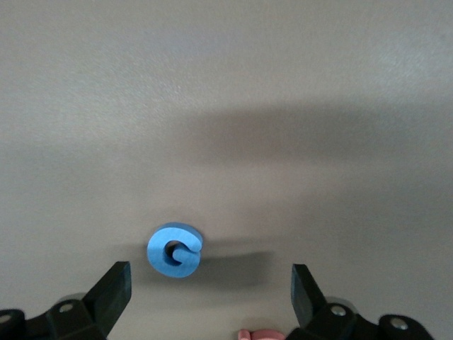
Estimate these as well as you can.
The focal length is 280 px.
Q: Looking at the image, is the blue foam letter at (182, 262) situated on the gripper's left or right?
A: left
